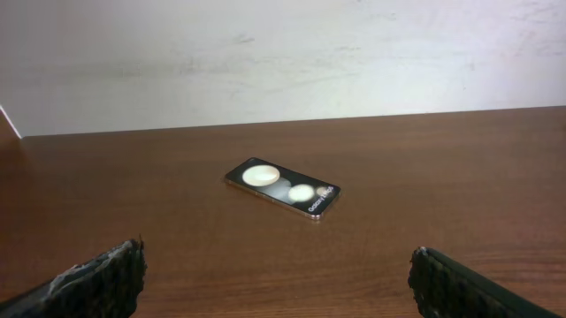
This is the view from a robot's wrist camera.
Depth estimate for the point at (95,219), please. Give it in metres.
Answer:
roughly 0.385 m
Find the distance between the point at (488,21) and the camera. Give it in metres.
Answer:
roughly 0.546 m
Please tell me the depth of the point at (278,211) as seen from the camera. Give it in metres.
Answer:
roughly 0.380 m
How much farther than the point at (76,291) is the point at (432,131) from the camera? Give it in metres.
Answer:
roughly 0.494 m
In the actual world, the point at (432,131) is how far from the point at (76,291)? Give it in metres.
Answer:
roughly 0.606 m
